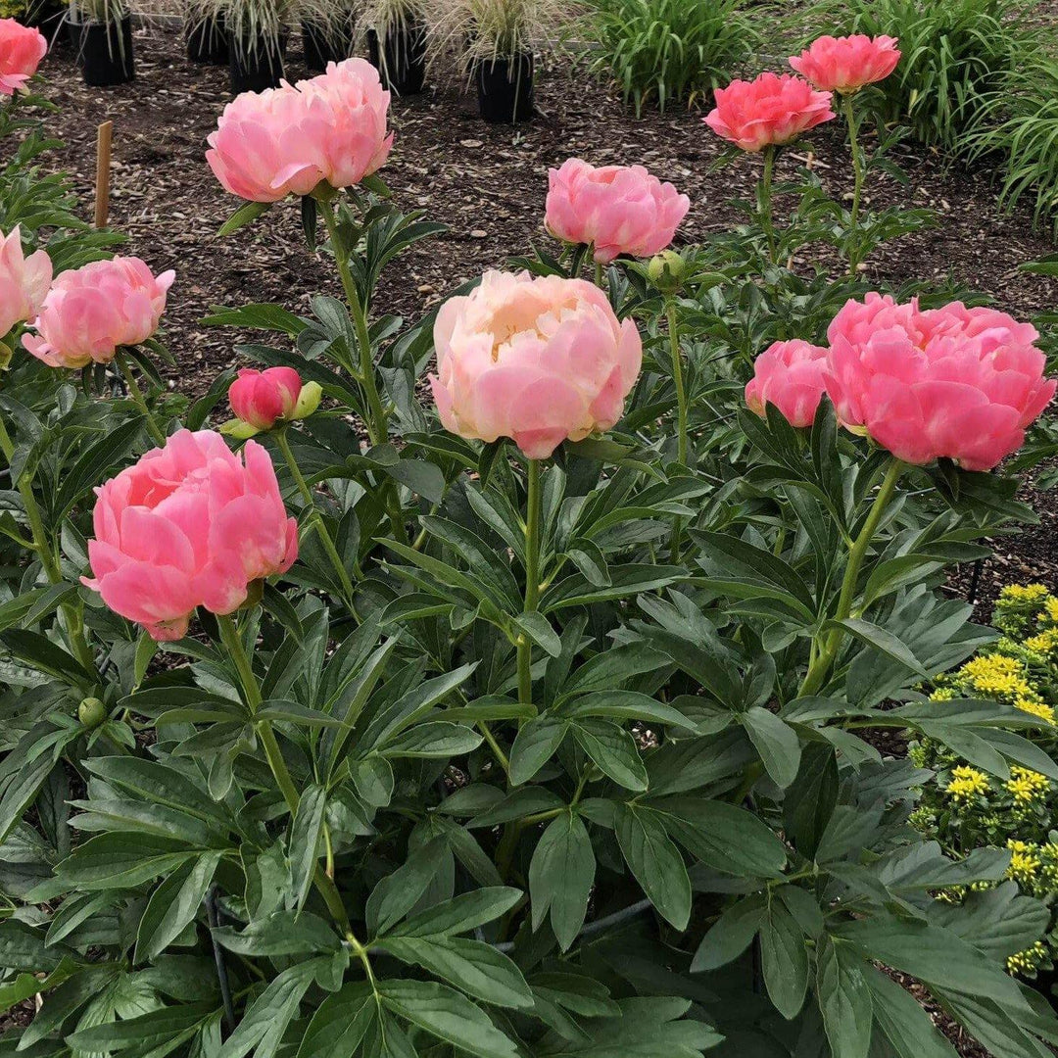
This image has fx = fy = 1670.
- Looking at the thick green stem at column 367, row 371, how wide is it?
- About 0.4 in.
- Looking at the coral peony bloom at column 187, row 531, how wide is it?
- About 4.9 in.
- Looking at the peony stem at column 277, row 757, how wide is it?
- About 0.3 in.
